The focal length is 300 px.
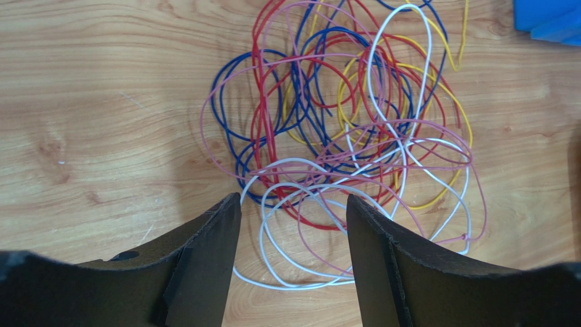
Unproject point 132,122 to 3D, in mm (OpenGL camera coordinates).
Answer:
(-100, 27, -181)

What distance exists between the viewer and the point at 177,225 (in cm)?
19.1

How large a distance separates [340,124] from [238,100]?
0.257ft

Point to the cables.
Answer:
[341, 123]

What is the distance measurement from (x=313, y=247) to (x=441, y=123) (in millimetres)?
157

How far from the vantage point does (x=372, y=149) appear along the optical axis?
0.762ft

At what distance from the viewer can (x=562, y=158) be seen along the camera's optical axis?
313 mm

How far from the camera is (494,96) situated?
0.28 metres

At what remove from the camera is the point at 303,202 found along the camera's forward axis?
21.9 centimetres

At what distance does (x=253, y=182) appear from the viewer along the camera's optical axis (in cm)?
20.5

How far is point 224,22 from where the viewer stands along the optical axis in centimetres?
19.9

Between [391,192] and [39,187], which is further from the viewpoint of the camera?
[391,192]

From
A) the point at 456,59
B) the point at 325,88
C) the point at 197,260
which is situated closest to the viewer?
the point at 197,260

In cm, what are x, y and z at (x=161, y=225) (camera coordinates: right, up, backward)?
(-8.5, -3.8, -18.7)

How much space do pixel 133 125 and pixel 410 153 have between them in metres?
0.20

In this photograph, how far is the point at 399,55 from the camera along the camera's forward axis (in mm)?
244

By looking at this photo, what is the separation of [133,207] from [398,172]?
0.649 ft

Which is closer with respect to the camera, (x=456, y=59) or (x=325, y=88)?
(x=325, y=88)
